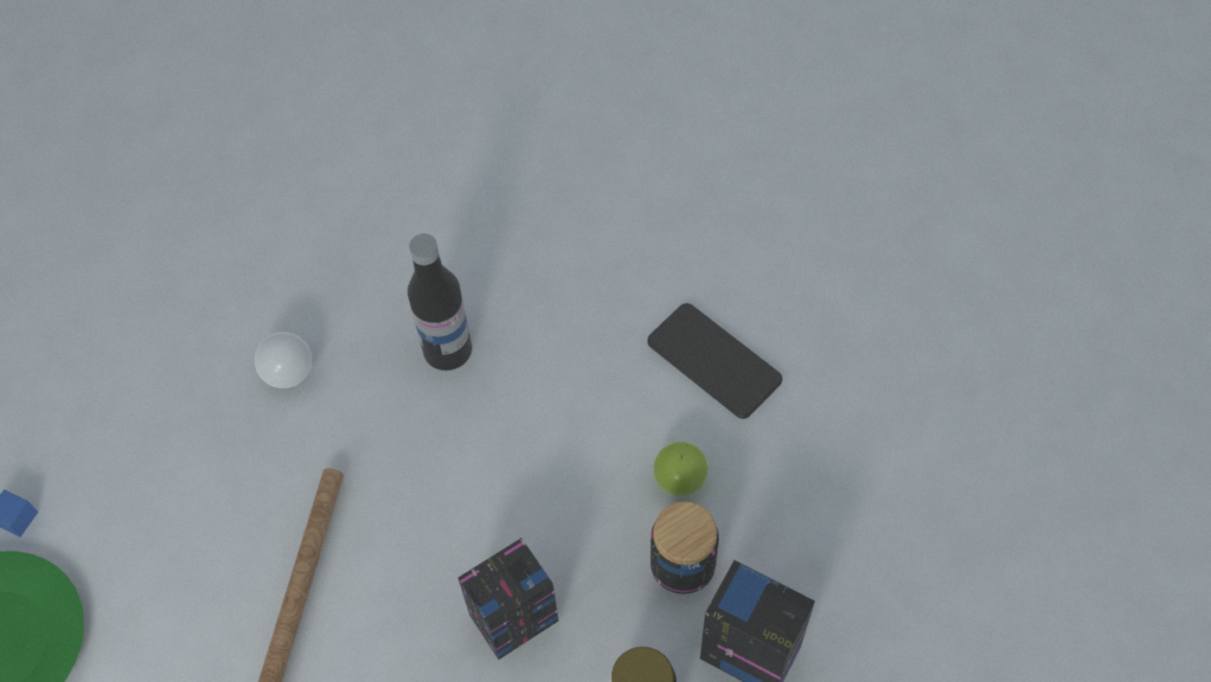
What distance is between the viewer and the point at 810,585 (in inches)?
64.27

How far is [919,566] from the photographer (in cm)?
164.1

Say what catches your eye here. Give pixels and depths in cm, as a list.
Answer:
- bottle (438, 307): 165.1 cm
- jar (683, 547): 154.9 cm

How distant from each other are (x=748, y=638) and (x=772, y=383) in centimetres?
38.4

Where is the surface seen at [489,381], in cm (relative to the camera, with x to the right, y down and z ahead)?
(-14.0, 4.8, 176.6)

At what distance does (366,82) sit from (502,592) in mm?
808

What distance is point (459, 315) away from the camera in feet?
5.551

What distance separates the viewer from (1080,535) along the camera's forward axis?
165.5cm

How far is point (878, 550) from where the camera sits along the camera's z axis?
165.1cm

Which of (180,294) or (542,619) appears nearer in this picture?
(542,619)

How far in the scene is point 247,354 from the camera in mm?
1792

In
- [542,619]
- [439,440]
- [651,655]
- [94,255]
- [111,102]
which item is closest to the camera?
[651,655]

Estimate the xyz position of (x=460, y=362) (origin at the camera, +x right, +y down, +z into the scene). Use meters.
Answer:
(-0.174, 0.025, 1.769)

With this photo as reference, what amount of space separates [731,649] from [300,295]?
27.84 inches

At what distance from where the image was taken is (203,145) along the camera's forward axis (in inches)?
76.70

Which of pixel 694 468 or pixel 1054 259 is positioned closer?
pixel 694 468

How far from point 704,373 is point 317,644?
21.37 inches

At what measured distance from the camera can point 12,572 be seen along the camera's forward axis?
1.648 meters
